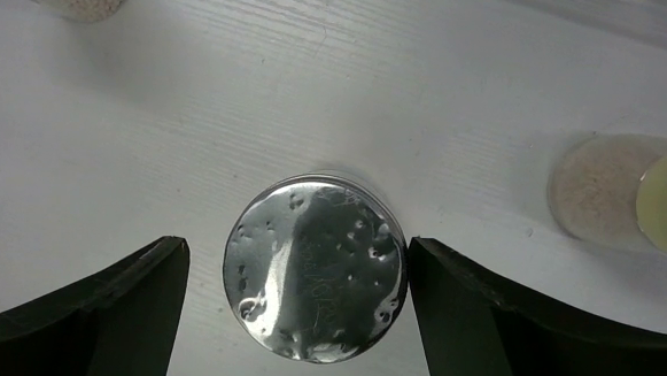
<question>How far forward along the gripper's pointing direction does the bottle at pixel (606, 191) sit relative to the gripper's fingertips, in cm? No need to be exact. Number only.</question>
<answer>5</answer>
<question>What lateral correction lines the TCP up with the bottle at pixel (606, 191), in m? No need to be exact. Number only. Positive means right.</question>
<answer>0.14</answer>
